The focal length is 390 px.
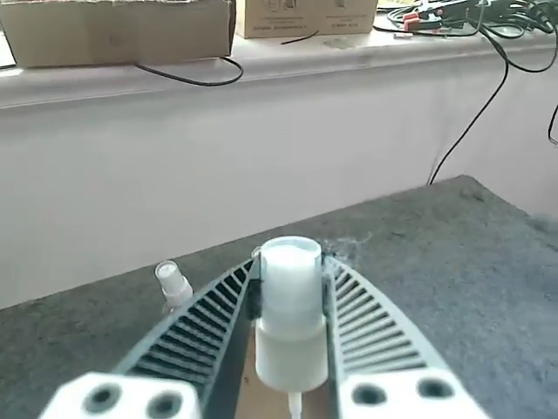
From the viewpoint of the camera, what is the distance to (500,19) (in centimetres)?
60.4

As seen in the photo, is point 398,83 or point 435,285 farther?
point 398,83

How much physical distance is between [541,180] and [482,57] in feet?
1.49

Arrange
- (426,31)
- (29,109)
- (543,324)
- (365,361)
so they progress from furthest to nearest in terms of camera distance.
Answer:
(426,31) > (543,324) > (29,109) > (365,361)

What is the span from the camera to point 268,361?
136 millimetres

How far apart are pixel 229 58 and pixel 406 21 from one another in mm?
304

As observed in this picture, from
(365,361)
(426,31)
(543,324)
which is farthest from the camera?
(426,31)

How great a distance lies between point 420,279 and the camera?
1.710 ft

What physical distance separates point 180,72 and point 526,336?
1.558ft

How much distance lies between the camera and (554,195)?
3.274 ft

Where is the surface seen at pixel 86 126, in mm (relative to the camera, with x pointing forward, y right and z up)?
(402, -195, 84)

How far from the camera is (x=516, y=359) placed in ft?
1.40

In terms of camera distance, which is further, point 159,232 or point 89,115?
point 159,232

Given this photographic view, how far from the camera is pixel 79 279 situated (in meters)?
0.49

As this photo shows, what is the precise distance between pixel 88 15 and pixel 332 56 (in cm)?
26.7

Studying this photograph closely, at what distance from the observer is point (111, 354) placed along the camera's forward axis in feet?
1.35

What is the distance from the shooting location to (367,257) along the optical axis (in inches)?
21.83

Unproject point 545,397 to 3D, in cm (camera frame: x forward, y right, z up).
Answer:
(39.1, 26.7, -18.9)

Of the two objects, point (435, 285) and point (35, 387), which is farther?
point (435, 285)

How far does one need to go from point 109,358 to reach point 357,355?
393 millimetres

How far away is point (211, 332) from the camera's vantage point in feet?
0.32

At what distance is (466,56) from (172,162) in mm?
465

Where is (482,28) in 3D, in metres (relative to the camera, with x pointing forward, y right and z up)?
(0.577, 0.299, 0.263)
